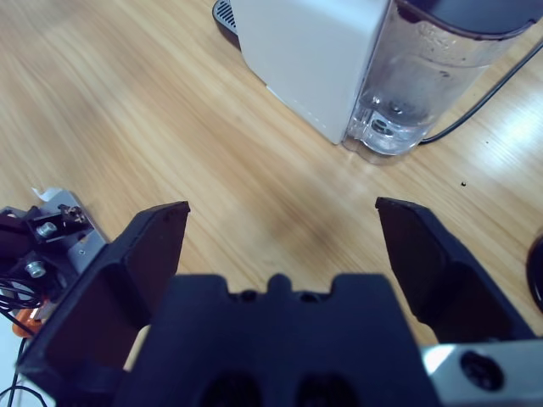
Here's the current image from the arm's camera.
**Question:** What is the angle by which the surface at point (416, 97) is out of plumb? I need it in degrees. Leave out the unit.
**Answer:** 4

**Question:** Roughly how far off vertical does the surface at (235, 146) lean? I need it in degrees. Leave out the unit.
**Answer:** 90

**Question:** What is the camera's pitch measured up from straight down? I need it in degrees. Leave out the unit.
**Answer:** 18

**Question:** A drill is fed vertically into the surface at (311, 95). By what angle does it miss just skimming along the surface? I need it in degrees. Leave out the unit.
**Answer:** 0

